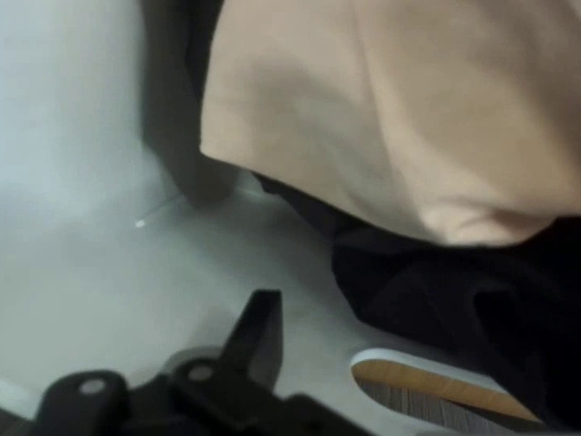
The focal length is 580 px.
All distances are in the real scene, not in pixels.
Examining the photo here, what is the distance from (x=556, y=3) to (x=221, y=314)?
122 millimetres

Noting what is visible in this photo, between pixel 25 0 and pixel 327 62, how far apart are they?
0.203 ft

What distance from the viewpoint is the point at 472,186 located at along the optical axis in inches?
4.67

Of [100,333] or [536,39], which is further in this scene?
[100,333]

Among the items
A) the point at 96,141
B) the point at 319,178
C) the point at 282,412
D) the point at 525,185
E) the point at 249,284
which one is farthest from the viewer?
the point at 249,284

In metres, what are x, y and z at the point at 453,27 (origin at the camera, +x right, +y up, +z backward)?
(0.031, 0.036, -0.110)

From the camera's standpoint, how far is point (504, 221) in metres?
0.13

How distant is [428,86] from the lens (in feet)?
0.38

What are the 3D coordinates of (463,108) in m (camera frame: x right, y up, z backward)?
(0.034, 0.022, -0.115)

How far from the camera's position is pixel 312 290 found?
0.664 ft

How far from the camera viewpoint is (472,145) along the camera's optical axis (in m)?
0.12

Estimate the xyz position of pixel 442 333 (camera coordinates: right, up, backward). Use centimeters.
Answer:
(4.5, -3.4, -17.1)

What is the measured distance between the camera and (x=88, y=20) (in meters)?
0.15

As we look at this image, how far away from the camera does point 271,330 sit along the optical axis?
0.14 m

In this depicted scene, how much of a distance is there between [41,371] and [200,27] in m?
0.11

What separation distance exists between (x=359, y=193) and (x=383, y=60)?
0.113 ft

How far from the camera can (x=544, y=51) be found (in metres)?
0.10

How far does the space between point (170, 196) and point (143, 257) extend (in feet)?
0.12

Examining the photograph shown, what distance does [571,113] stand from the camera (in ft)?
0.35

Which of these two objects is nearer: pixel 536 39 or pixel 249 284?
pixel 536 39

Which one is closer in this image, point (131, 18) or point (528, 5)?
point (528, 5)

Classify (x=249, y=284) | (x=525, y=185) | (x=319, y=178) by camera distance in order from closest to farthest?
(x=525, y=185) < (x=319, y=178) < (x=249, y=284)
